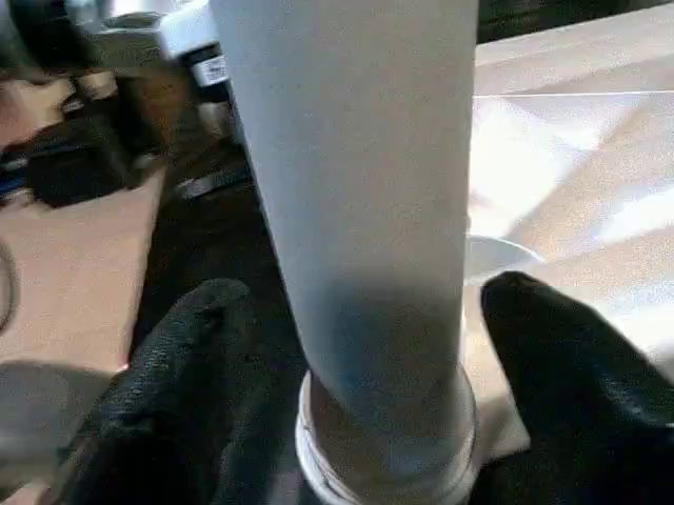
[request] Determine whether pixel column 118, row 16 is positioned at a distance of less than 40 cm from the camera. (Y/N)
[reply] Y
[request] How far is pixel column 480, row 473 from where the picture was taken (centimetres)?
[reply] Maybe 15.6 cm.
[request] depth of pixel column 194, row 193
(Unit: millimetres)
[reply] About 349 mm from the camera.
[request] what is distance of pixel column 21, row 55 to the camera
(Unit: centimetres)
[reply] Its depth is about 26.0 cm.
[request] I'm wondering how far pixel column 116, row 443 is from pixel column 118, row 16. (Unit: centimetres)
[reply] It comes to 26.6 cm.
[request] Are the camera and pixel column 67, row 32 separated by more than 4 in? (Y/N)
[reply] Y
